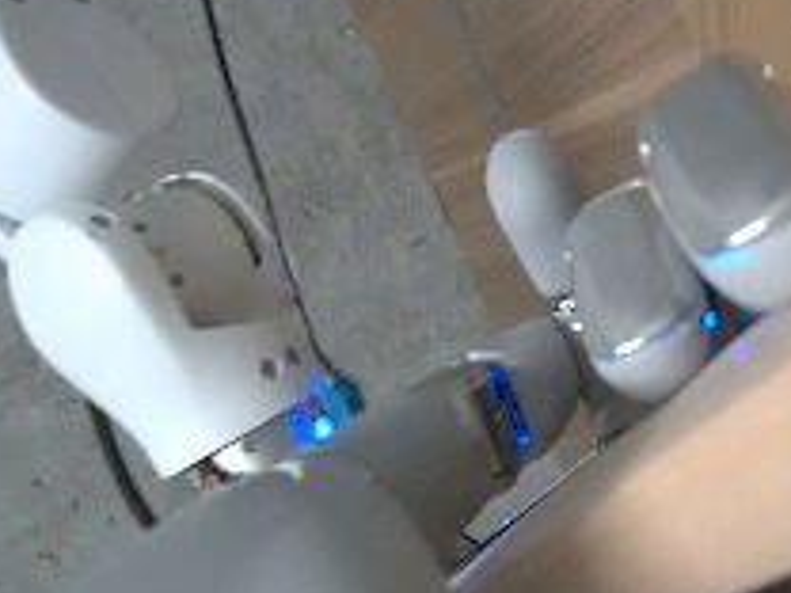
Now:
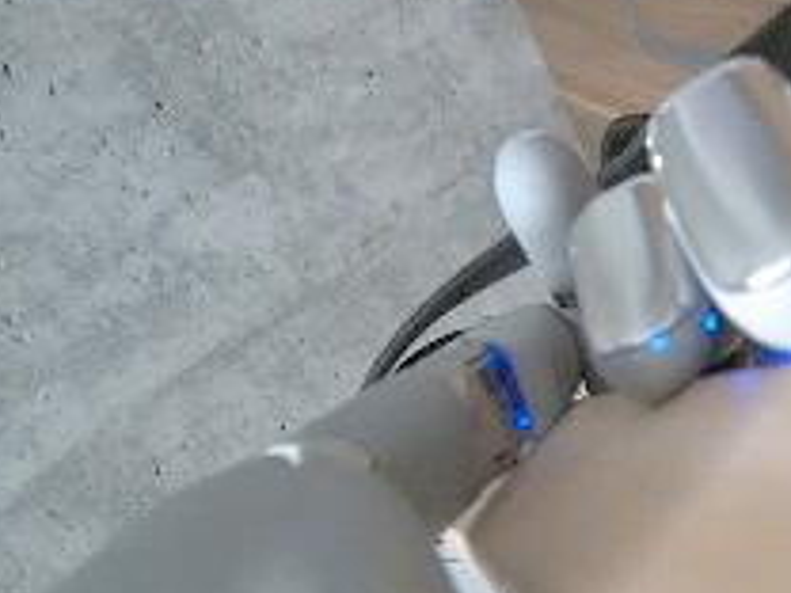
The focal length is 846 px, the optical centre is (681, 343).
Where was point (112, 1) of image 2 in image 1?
hidden
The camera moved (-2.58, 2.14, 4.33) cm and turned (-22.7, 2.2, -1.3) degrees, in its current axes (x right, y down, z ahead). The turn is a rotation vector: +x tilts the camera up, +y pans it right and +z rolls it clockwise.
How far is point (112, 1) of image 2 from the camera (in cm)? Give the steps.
Same point in image 1: hidden, so can't triangulate
Estimated depth ≈ 64.0 cm
